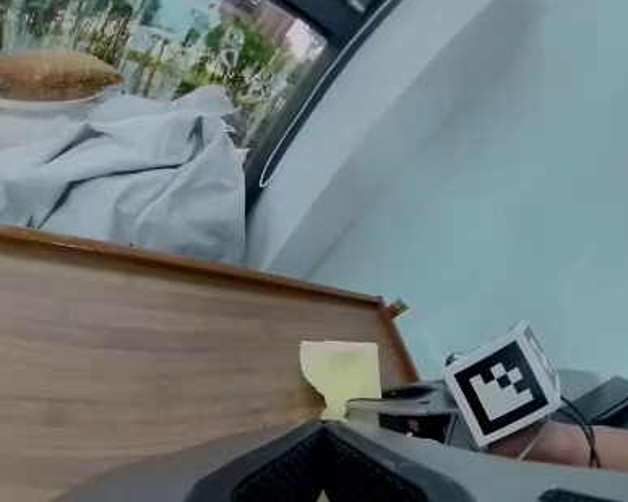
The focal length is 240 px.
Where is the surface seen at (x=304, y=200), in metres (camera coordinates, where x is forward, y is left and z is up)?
(0.463, 0.018, 0.094)

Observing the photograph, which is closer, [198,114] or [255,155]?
[198,114]

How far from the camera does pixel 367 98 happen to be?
0.40 metres

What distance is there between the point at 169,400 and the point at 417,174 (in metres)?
0.51

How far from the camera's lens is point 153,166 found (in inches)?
16.60

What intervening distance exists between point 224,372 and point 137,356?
2.98 inches

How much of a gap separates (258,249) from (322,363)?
374mm

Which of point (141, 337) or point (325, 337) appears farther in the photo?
point (325, 337)

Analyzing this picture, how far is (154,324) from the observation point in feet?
0.60

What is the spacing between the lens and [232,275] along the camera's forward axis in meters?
0.26

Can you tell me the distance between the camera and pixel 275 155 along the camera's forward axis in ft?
1.95

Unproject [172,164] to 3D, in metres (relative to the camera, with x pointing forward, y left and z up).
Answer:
(0.444, 0.271, 0.177)

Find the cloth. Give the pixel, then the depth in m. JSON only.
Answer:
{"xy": [343, 371], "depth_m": 0.236}

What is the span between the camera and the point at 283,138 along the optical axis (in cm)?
57.6

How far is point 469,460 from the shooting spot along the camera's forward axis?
0.05 m

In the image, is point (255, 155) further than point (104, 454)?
Yes

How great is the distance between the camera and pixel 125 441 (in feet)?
0.36

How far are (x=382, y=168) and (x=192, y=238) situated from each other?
34.5cm
